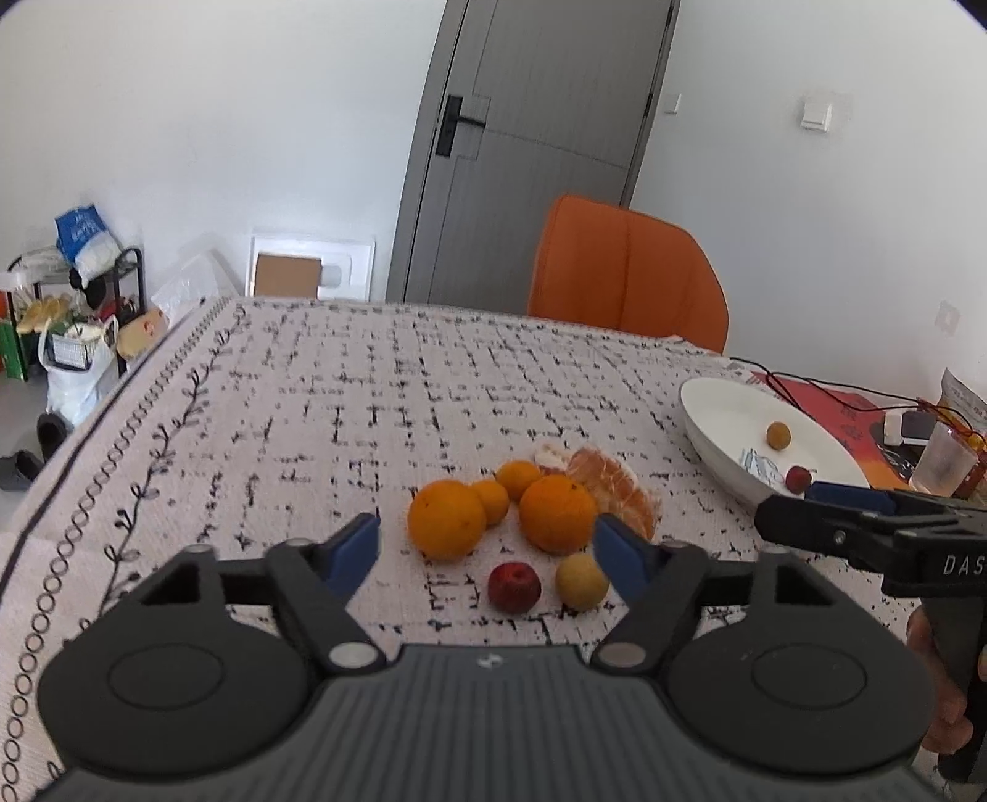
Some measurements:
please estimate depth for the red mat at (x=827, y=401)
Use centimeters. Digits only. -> 62.1
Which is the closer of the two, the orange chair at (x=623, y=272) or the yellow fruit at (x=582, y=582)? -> yellow fruit
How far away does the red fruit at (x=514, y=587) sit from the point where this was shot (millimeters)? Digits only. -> 193
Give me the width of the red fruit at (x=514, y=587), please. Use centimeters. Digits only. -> 2.4
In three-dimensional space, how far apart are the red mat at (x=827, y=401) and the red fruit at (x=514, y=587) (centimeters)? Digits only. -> 71.0
